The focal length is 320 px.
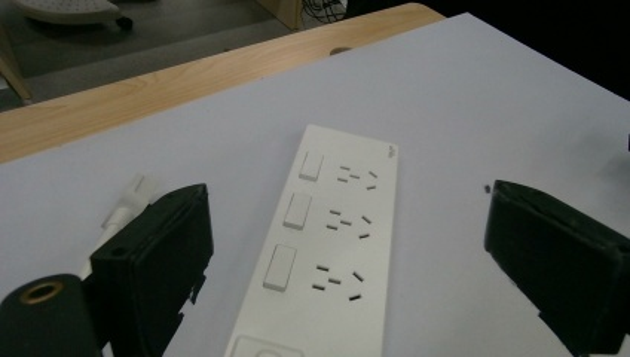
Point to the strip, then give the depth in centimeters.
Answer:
(327, 246), 21.9 centimeters

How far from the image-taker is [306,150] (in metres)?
0.271

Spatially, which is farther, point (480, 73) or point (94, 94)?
point (480, 73)

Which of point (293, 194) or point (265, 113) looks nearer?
point (293, 194)

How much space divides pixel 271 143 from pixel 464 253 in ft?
0.629

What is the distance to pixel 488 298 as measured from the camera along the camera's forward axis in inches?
9.25

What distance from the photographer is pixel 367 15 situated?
533 mm

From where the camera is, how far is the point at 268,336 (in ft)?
0.590

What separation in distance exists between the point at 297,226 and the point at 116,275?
16.7 cm

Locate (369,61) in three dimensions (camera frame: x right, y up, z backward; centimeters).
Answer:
(6.9, 15.0, -41.3)

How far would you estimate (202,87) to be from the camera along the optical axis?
1.235 ft

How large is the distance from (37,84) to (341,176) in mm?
1455

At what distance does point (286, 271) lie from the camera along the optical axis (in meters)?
0.204

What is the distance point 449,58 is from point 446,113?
4.90 inches

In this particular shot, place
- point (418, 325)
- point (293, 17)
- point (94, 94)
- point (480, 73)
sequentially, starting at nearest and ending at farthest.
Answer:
point (418, 325) → point (94, 94) → point (480, 73) → point (293, 17)

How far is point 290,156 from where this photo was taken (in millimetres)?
298

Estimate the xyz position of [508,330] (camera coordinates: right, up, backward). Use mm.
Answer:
(134, -106, -222)

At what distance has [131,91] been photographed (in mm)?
358
